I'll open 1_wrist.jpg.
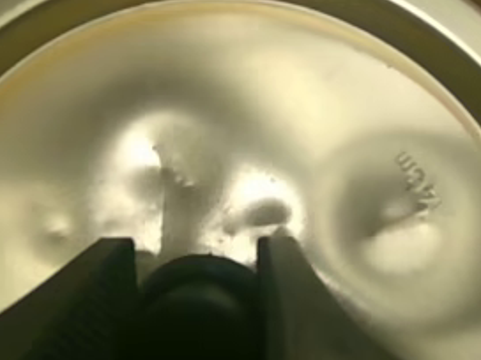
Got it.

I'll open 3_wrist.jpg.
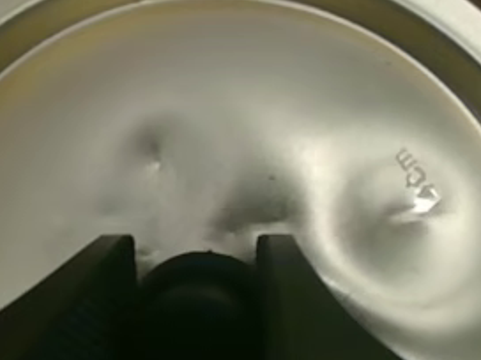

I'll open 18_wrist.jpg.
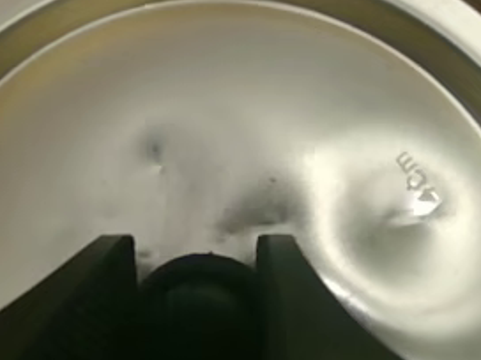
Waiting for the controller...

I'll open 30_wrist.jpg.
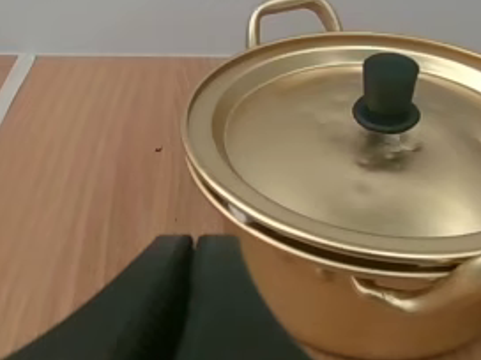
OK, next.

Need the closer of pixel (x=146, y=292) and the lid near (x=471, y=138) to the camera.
pixel (x=146, y=292)
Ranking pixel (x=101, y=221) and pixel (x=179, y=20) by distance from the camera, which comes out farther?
pixel (x=179, y=20)
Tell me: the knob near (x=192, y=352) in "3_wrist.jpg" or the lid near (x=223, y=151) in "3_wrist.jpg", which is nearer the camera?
the knob
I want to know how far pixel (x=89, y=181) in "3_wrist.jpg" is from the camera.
148 mm
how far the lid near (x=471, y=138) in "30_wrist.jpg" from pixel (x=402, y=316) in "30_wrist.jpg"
82 mm
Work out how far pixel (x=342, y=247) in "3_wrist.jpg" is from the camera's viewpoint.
142 mm
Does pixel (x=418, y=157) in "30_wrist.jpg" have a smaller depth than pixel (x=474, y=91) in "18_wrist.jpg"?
no
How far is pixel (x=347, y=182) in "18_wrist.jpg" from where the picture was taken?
136 mm
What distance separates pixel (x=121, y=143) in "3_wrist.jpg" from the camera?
147 mm
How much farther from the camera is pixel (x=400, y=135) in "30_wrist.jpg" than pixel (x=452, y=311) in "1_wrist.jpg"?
139 mm
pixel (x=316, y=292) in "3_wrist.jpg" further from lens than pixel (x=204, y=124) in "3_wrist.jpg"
no
